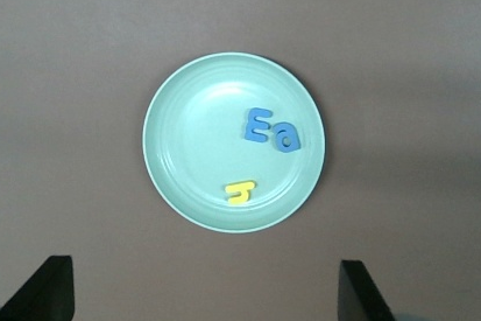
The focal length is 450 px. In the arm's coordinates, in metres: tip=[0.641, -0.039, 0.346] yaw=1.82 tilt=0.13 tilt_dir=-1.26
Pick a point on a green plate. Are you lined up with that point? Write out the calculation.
Green plate: at (199, 152)
Going straight down, the gripper lands at: (266, 136)
Offset right in the image ≈ -0.078 m
Offset up in the image ≈ -0.018 m
Image right, in the arm's axes = (cos(yaw), sin(yaw)) = (cos(1.82), sin(1.82)) = (-0.247, 0.969)
Image up, in the arm's axes = (-sin(yaw), cos(yaw)) = (-0.969, -0.247)
Move = offset right × image right + offset up × image up = -0.078 × (-0.247, 0.969) + (-0.018) × (-0.969, -0.247) = (0.037, -0.071) m
Goal = tip + move = (0.641, -0.039) + (0.037, -0.071) = (0.678, -0.110) m
Length of the move = √(0.037² + (-0.071)²) = 0.080 m
Lined up (within 0.02 m)? 0.080 ≥ 0.02, so no
